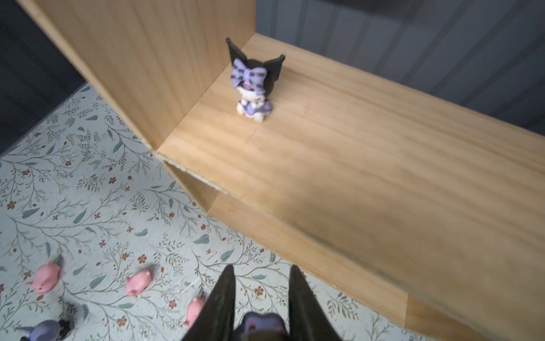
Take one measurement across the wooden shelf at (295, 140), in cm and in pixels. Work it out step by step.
Actual size ≈ 29.4 cm
Endpoints: (250, 237), (333, 61)
Apparent size = √((333 − 250)² + (237 − 61)²) = 195 px
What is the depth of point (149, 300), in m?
0.361
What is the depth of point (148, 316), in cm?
35.0
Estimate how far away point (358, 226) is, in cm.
15.5
